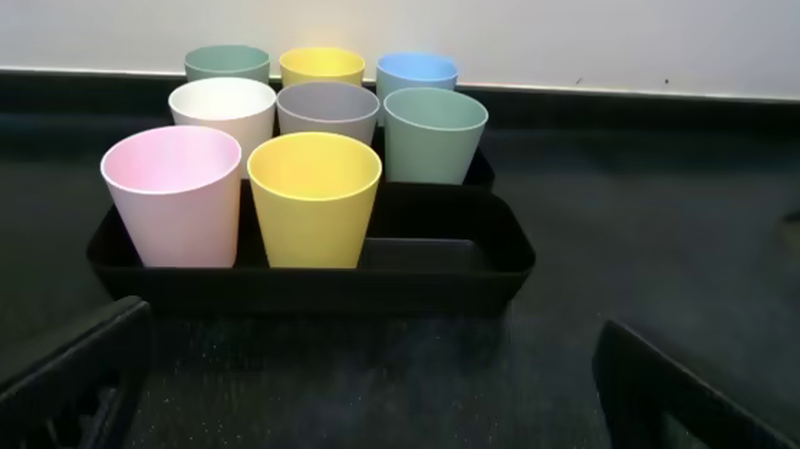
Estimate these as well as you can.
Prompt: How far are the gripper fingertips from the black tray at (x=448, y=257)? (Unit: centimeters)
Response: around 25.4 cm

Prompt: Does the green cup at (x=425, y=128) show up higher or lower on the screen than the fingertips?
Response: higher

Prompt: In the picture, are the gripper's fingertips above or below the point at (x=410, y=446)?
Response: above

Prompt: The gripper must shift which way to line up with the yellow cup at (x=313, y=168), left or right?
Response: left

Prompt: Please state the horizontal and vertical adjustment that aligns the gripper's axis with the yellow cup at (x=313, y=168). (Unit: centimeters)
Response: 3.6 cm left / 4.4 cm down

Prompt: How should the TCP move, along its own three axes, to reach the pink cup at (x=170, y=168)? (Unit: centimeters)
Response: 12.5 cm left / 4.2 cm down / 18.8 cm forward

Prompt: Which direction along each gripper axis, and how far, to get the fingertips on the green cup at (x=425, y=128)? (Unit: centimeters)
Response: 3.7 cm right / 3.2 cm down / 24.4 cm forward

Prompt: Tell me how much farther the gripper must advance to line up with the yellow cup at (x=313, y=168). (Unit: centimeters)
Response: around 19.7 cm

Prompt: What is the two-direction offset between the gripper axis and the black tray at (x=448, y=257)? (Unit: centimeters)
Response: 5.8 cm right / 12.0 cm down

